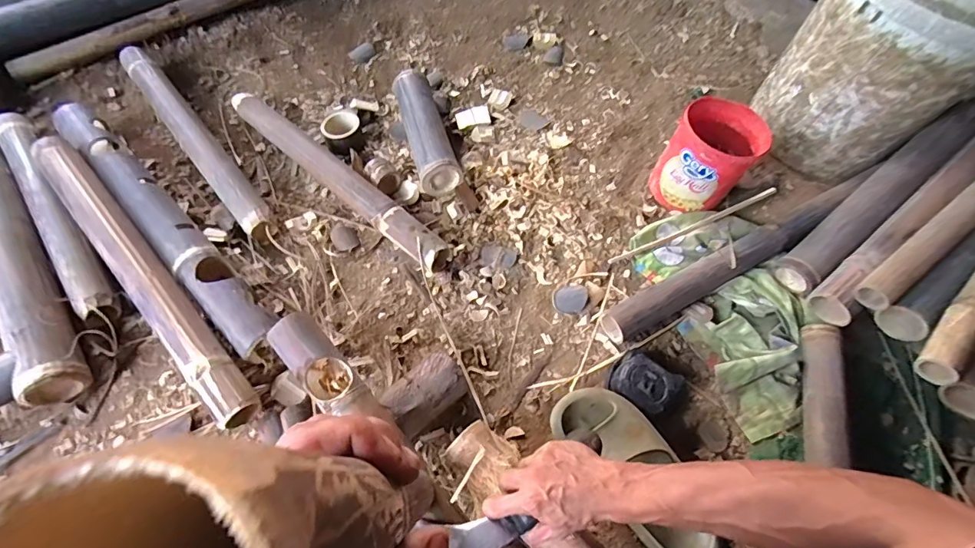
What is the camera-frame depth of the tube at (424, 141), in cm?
89.9
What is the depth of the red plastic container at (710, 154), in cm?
81.4
